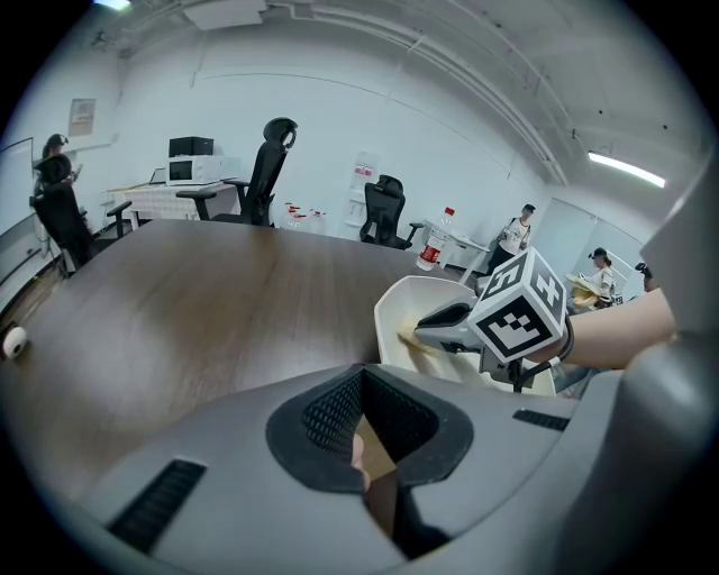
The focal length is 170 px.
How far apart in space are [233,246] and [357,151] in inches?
85.52

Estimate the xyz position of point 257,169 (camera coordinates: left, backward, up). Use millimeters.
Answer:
(538, -697, 587)

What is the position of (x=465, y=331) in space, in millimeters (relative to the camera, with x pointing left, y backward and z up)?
(-121, -177, -57)

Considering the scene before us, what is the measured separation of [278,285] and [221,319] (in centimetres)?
12.5

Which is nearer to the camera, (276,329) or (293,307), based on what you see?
(276,329)

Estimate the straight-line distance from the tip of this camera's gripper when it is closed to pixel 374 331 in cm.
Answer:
18.7

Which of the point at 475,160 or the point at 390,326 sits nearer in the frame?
the point at 390,326

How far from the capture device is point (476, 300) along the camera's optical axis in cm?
20.7

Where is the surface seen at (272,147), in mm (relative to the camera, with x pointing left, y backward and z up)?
(474, -693, 714)

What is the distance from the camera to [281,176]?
182.7cm

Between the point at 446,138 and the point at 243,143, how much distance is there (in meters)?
2.792

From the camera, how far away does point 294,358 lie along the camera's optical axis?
0.698 ft

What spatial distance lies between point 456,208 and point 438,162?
0.797 metres

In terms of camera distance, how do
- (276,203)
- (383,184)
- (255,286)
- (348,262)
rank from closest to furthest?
(255,286) < (348,262) < (383,184) < (276,203)

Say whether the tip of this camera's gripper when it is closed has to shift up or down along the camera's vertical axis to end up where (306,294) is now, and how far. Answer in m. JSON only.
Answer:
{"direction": "up", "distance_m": 0.030}

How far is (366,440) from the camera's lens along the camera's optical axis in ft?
0.516

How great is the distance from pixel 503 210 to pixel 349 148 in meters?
3.107

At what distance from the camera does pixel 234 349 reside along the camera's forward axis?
192 millimetres

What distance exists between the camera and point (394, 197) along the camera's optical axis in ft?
4.898

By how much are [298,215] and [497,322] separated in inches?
81.35

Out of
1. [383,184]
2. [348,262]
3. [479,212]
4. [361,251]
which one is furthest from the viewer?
[479,212]

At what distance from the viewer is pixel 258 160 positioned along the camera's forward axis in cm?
66.3

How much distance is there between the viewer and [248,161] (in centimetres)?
165.0

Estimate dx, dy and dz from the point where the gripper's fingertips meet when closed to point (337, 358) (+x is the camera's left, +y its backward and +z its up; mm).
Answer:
(44, -122, -56)

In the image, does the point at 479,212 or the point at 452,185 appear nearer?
the point at 452,185

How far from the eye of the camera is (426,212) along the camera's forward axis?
7.892 feet

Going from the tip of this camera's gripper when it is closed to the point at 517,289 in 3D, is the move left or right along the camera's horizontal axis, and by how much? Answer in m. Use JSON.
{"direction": "right", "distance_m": 0.110}
